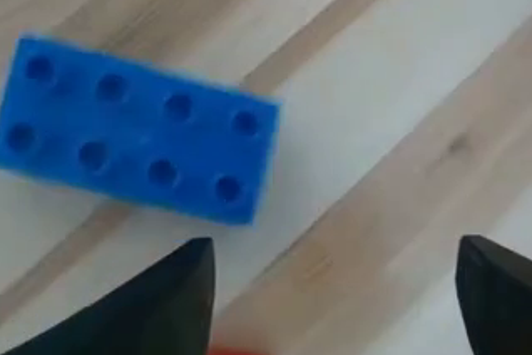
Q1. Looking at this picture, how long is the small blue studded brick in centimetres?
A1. 5.8

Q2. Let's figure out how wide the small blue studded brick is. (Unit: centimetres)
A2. 2.9

